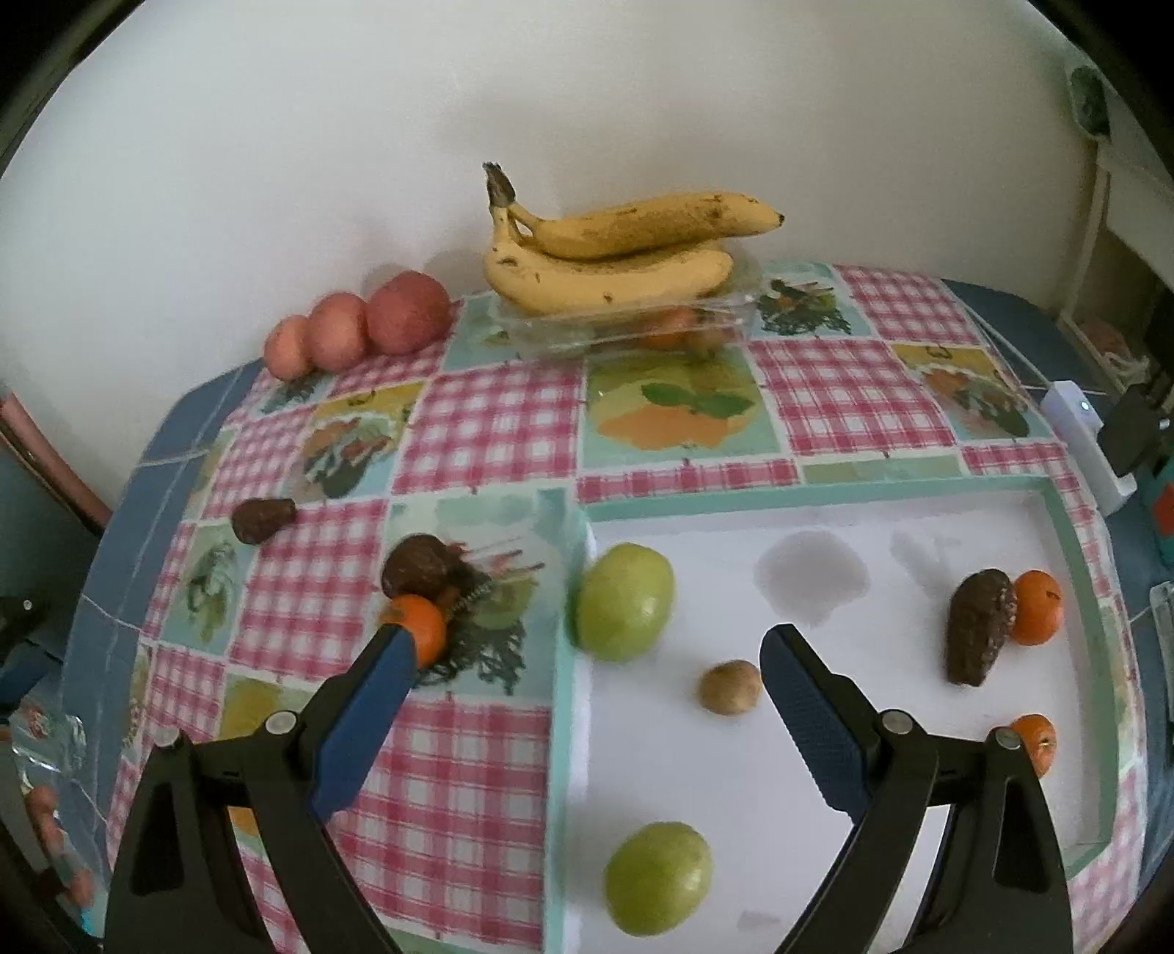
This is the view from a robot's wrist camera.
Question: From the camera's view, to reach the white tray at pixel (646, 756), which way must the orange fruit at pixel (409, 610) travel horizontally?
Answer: Right.

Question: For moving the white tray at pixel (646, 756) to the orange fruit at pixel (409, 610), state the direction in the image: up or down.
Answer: Up.

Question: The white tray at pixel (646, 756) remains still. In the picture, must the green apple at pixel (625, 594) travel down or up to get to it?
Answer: Down.

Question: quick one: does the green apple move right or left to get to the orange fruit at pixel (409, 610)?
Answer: Left.

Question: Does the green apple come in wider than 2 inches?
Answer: Nope.

